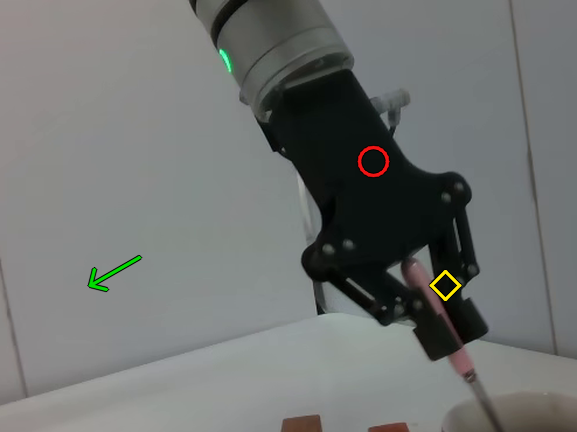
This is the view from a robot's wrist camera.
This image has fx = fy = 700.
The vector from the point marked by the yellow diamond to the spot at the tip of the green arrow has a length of 64 cm.
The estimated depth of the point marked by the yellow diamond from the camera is 33 cm.
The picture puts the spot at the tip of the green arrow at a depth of 89 cm.
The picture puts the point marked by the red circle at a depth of 32 cm.
